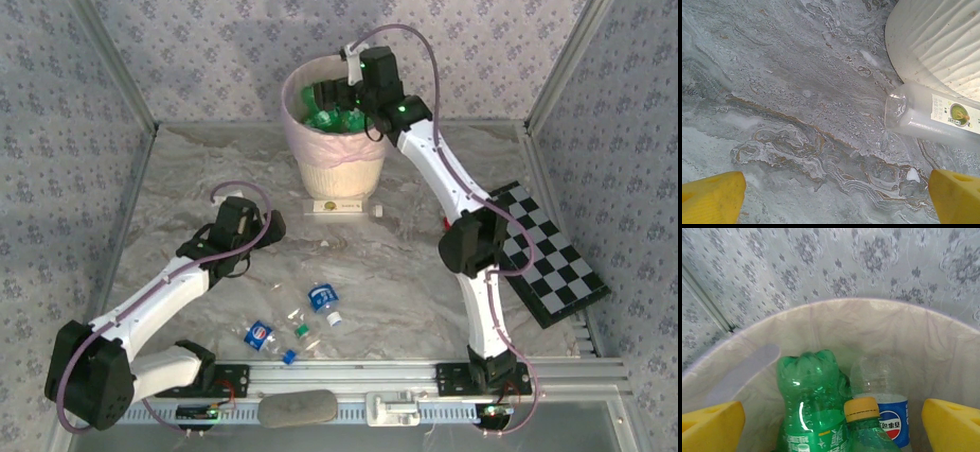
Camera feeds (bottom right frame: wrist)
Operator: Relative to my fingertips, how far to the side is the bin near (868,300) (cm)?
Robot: 3.5 centimetres right.
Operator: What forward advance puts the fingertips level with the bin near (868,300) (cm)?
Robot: Approx. 10.5 centimetres.
